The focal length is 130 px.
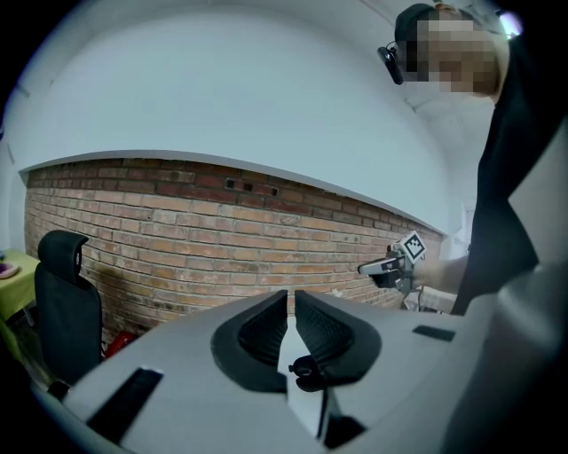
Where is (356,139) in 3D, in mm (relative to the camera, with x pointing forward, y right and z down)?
(571, 362, -443)

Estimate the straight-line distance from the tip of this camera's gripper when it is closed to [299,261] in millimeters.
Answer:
557

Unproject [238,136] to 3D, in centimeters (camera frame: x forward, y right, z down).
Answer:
(39.5, -16.3, -30.8)

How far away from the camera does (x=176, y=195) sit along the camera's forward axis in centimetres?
45.8

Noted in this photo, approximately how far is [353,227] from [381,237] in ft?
1.043

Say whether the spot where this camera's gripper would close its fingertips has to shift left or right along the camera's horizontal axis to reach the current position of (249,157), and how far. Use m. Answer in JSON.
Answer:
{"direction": "left", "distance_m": 0.129}

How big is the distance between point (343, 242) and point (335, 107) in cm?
73.4

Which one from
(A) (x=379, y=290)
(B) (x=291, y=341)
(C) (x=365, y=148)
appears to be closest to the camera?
(B) (x=291, y=341)

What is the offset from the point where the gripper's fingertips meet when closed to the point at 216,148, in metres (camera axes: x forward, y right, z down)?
(0.265, -0.237, -0.308)

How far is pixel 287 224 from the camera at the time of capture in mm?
623

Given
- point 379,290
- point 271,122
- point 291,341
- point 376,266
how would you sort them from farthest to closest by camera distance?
1. point 379,290
2. point 291,341
3. point 271,122
4. point 376,266

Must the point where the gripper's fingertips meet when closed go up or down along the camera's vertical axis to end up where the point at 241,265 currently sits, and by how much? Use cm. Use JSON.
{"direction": "down", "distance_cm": 12.4}

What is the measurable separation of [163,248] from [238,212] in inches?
14.39

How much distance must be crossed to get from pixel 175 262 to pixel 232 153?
500 mm

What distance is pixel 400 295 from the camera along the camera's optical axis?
1072 mm

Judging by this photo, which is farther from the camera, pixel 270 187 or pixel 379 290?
pixel 379 290

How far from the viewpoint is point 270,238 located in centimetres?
59.8

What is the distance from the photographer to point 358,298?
0.821 metres

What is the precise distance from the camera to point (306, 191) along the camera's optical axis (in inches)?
25.43

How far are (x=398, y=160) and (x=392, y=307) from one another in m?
1.383

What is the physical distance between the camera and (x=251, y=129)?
0.408 m

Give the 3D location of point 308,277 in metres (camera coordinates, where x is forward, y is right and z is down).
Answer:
(0.671, 0.119, 0.272)

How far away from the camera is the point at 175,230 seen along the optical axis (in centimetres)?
46.4

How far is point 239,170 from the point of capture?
53.8 centimetres

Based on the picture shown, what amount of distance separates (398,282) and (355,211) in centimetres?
54.8

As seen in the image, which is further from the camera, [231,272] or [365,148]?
[365,148]

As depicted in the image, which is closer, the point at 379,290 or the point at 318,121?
the point at 318,121
